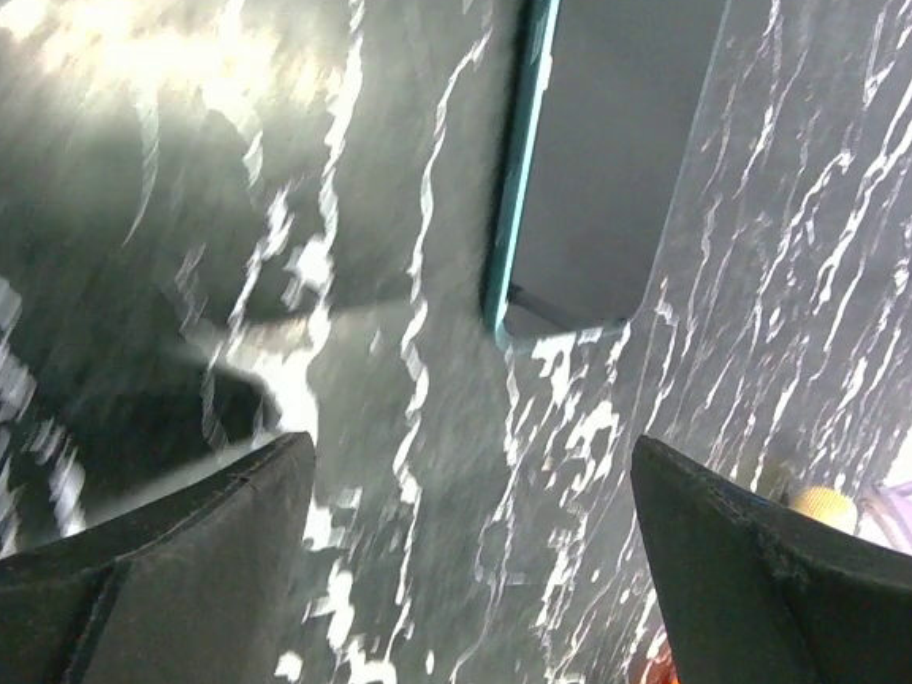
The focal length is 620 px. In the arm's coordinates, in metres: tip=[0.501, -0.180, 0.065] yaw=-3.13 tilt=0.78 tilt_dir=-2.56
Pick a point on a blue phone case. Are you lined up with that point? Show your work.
Blue phone case: pixel (534, 75)
Going straight down, the gripper lands at: (389, 391)
Error right in the image ≈ 0.043 m
Error up in the image ≈ 0.081 m
Image right, in the arm's axes = (cos(yaw), sin(yaw)) = (cos(-3.13), sin(-3.13)) = (-1.000, -0.012)
Image up, in the arm's axes = (-sin(yaw), cos(yaw)) = (0.012, -1.000)
Move = error right × image right + error up × image up = 0.043 × (-1.000, -0.012) + 0.081 × (0.012, -1.000) = (-0.042, -0.082) m
Goal = tip + move = (0.501, -0.180) + (-0.042, -0.082) = (0.459, -0.262) m
Length of the move = √((-0.042)² + (-0.082)²) = 0.092 m
Lined up (within 0.02 m)? 0.092 ≥ 0.02, so no
